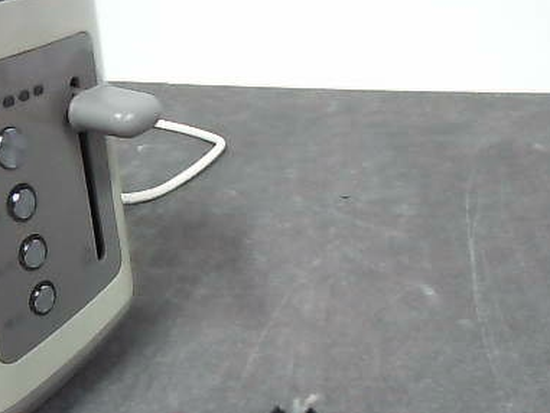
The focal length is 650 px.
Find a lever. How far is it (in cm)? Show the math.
Position in the image: (106, 109)
Opposite edges: (70, 105), (159, 115)
Size in pixels = √((159 − 70)² + (115 − 105)²) = 90 px
Physical size ≈ 3.2 cm
Depth = focal length × physical size ÷ size in pixels = 650 × 3.2 ÷ 90 = 23.1 cm
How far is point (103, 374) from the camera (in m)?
0.313
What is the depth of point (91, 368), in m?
0.316
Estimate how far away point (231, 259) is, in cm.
40.7
